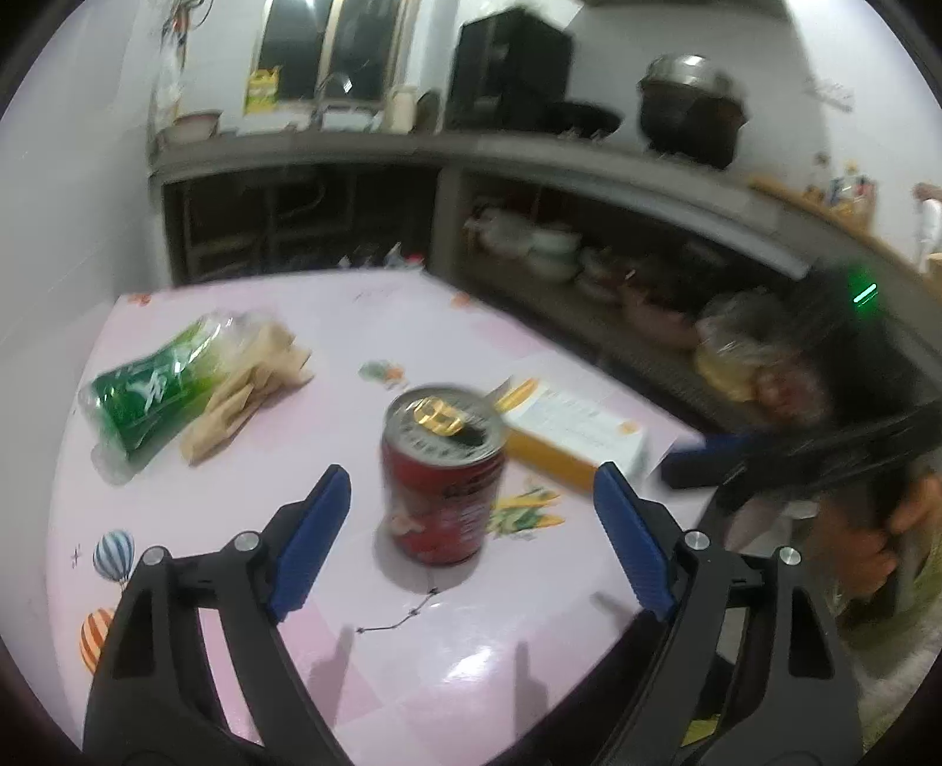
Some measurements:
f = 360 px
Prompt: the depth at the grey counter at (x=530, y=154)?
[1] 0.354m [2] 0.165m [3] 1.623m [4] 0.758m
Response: 4

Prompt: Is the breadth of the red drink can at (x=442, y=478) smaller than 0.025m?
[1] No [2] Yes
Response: 1

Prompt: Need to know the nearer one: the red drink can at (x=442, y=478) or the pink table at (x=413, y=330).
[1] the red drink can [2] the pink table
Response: 1

